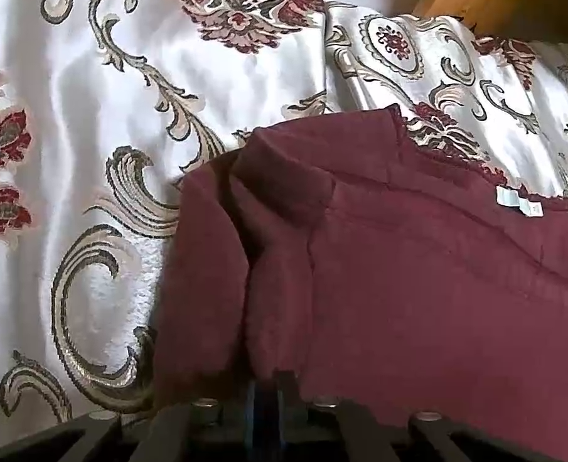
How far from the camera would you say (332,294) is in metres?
0.21

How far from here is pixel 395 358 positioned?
8.18 inches

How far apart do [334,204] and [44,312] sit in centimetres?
14.3

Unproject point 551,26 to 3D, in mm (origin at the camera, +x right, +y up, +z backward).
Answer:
(348, 274, -500)

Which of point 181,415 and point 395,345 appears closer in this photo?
point 181,415

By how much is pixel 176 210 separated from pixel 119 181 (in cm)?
3.0

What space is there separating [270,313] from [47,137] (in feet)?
0.41

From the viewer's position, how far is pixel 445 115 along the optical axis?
0.34m

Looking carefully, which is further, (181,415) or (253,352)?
(253,352)

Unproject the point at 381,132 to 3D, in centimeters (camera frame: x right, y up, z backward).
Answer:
(5.9, 6.0, -27.5)

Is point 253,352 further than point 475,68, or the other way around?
point 475,68

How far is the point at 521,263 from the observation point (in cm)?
29.2

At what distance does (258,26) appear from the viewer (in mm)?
323

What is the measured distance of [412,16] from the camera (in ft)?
1.43

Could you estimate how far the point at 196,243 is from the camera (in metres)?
0.19

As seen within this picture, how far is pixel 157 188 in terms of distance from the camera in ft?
0.69

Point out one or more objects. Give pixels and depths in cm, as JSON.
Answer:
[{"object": "maroon garment", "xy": [447, 290], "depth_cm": 24.9}, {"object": "white floral bedspread", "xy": [58, 102], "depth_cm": 20.3}, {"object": "small white label", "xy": [517, 201], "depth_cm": 30.6}]

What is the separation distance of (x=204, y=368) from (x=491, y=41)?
1.506ft
